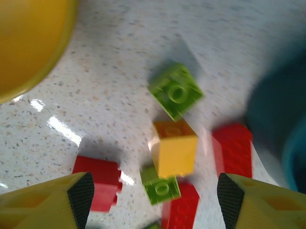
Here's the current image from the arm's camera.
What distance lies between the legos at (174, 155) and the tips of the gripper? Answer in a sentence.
It's 60 mm.
